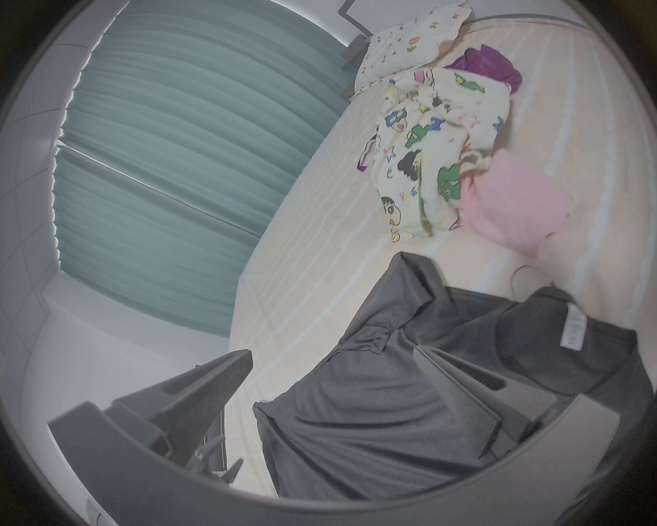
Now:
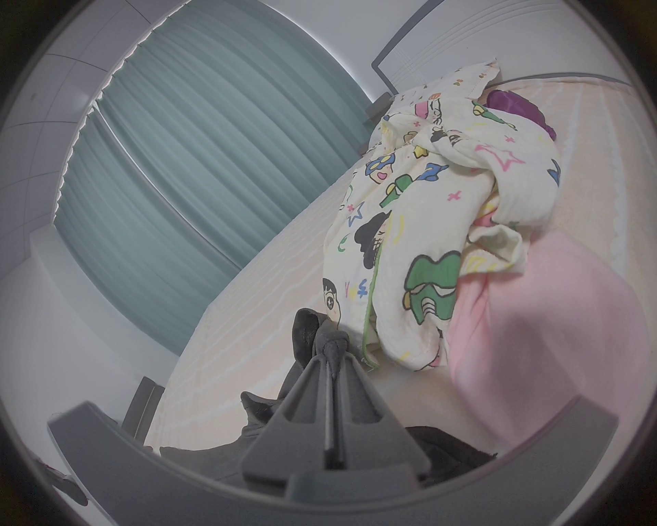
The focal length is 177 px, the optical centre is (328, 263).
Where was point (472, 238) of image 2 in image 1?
[462, 157]
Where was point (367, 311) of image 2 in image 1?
[419, 203]
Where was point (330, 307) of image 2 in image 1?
[391, 212]
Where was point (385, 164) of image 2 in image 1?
[400, 117]
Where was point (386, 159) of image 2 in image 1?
[401, 114]
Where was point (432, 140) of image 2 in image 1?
[433, 105]
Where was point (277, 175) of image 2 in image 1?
[270, 139]
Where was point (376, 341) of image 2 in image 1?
[426, 219]
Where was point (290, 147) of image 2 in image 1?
[275, 108]
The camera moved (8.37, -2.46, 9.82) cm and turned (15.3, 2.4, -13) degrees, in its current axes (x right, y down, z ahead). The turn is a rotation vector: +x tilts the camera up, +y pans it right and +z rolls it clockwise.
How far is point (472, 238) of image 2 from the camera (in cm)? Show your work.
In image 1: (462, 157)
Lens distortion: too large to triangulate
Depth ≈ 6.2 cm
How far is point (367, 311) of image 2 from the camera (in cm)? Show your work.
In image 1: (419, 203)
Lens distortion: too large to triangulate
Depth ≈ 10.5 cm
